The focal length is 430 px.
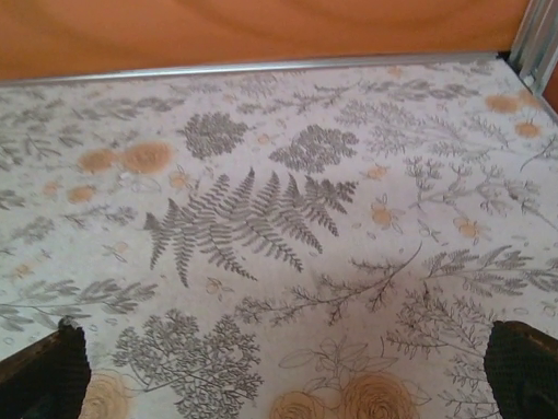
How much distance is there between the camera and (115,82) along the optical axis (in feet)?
1.390

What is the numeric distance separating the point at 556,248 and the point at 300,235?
0.549 ft

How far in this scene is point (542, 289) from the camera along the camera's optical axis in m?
0.256

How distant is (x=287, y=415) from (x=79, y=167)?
9.72 inches

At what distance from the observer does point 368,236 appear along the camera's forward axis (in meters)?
0.286

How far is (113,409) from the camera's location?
215 mm

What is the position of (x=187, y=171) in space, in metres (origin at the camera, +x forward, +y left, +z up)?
(0.332, 0.071, 0.030)

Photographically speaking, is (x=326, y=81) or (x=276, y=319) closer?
(x=276, y=319)

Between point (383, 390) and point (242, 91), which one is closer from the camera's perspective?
point (383, 390)

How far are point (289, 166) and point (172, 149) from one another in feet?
0.325

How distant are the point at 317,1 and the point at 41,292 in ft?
1.198

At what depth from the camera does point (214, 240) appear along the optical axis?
28.7 centimetres

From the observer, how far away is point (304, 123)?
1.215ft

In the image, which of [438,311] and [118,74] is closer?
[438,311]

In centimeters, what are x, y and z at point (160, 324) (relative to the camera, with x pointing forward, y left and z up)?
(24.7, 6.9, -6.6)

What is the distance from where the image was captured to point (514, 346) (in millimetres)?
85

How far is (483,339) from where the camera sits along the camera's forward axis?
23.6cm

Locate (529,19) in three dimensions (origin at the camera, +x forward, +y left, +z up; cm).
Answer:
(44.4, -26.5, 20.1)

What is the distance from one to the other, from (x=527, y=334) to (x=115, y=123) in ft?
1.207

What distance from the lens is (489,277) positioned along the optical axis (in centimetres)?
26.2

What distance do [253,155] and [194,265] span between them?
0.362ft

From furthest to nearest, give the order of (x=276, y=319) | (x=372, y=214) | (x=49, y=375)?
(x=372, y=214) > (x=276, y=319) > (x=49, y=375)

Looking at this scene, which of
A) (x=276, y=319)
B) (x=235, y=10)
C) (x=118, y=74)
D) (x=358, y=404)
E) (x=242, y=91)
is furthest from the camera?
(x=118, y=74)
